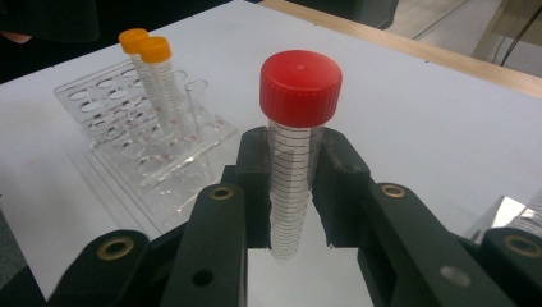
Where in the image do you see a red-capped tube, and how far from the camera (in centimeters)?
(294, 147), 7.6 centimeters

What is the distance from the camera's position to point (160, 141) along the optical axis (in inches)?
7.89

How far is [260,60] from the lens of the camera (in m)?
0.413

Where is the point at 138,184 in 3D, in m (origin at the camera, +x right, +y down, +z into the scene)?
(-0.082, 0.019, 0.172)

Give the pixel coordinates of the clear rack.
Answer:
(137, 137)

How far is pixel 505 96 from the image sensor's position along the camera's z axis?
34.8 cm

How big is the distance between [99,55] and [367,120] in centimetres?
40.9

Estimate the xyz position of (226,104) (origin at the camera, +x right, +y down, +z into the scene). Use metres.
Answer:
(-0.054, -0.061, 0.342)

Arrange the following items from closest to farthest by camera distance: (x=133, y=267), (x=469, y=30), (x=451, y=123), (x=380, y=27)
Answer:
(x=133, y=267)
(x=451, y=123)
(x=380, y=27)
(x=469, y=30)

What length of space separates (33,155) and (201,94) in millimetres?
229

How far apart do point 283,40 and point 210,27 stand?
138 mm

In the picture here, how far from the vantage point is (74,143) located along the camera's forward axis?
298mm

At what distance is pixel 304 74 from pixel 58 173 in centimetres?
30.2

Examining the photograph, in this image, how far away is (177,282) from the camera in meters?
0.046

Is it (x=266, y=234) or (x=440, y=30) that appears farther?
(x=440, y=30)

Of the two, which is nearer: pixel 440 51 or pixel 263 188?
pixel 263 188

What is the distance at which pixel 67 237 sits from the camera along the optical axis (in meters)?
0.225

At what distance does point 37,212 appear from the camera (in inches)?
9.46

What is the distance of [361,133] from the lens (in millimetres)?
304
